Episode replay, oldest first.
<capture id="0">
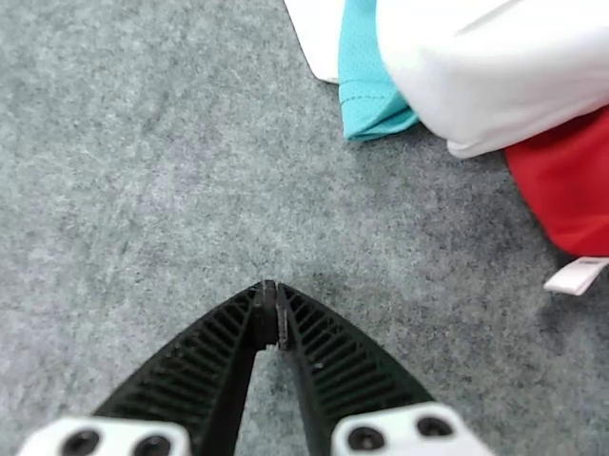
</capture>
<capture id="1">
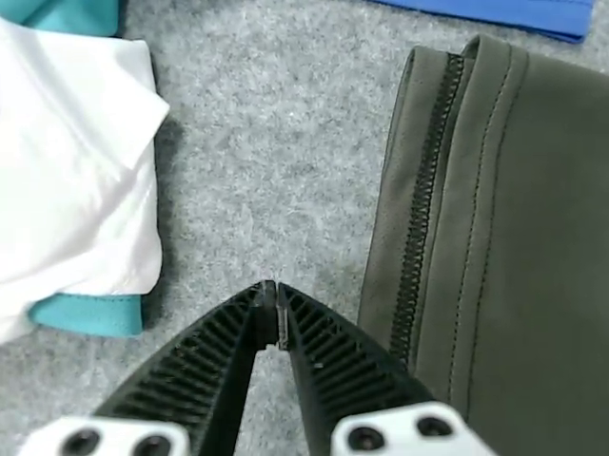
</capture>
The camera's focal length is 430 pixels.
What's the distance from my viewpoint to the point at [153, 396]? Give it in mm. 84 mm
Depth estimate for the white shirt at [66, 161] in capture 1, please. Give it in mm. 130 mm
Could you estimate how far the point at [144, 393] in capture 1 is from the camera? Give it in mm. 85 mm
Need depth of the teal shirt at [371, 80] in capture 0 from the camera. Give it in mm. 129 mm
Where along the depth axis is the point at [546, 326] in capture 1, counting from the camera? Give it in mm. 145 mm
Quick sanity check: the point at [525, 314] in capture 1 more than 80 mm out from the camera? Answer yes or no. yes
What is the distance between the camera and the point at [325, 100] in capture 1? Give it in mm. 162 mm
